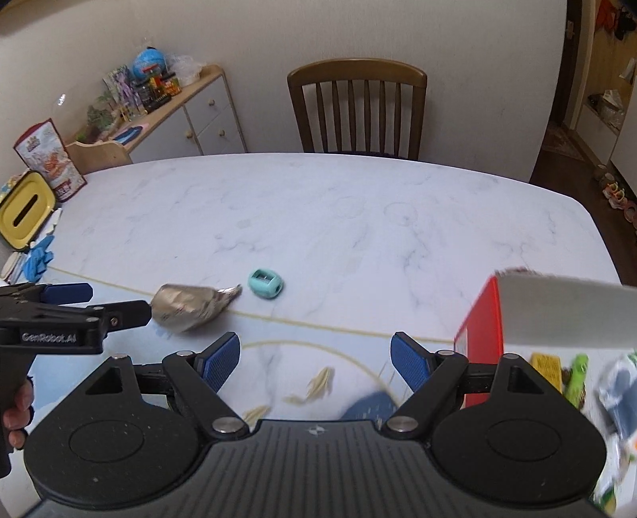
Am I right that the turquoise pencil sharpener at (266, 285) is wider than 7.1 cm?
[A] Yes
[B] No
B
Hey, which is nearer the camera, the turquoise pencil sharpener at (266, 285) or the silver foil snack packet at (182, 308)?
[A] the turquoise pencil sharpener
[B] the silver foil snack packet
B
